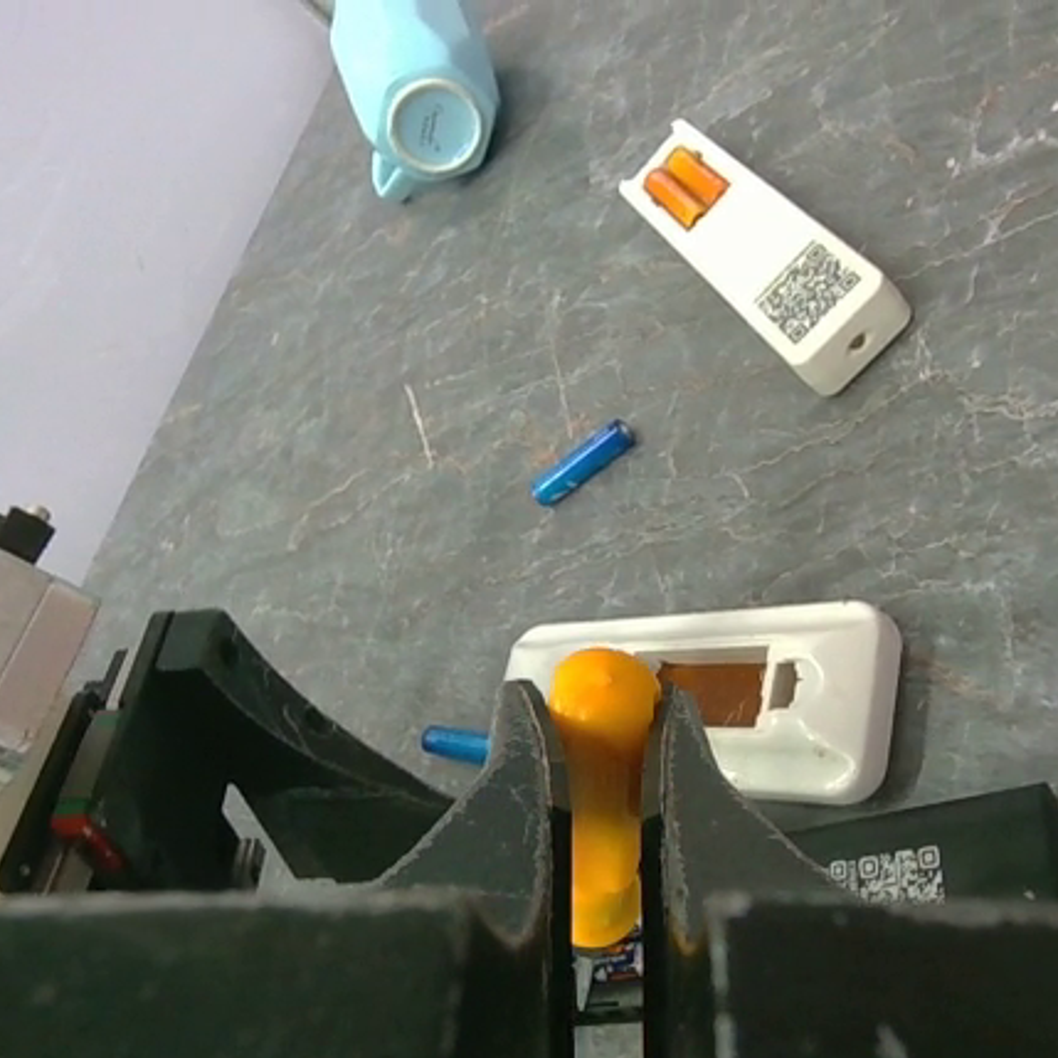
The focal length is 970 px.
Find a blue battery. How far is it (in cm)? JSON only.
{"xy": [615, 437], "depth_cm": 33.4}
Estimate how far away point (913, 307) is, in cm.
27.8
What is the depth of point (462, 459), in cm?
41.0
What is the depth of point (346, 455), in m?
0.486
